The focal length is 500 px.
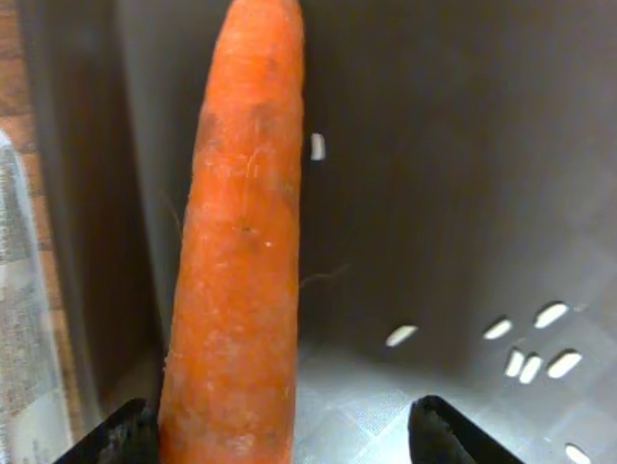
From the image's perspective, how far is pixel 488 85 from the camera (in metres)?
0.10

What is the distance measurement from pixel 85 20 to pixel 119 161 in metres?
0.03

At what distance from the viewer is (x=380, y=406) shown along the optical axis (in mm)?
111

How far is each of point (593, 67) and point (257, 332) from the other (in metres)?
0.08

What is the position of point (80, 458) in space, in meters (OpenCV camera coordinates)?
(-0.031, 0.031, 0.066)

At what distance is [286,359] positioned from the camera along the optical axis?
0.293 ft

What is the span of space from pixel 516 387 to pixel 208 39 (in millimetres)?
99

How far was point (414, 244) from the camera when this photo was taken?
0.11 m

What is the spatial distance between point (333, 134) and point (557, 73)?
45 millimetres

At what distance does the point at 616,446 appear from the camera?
0.353 ft

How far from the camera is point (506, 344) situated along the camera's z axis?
0.11 m

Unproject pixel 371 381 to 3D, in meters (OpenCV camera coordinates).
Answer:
(0.014, 0.033, 0.111)

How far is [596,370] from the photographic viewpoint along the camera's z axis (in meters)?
0.11

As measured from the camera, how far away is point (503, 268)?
10.6 centimetres

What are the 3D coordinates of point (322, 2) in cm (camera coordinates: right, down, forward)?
(0.3, -4.7, 10.3)

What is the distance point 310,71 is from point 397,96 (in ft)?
0.06

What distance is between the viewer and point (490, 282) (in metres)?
0.11

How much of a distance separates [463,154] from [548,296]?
0.03 meters
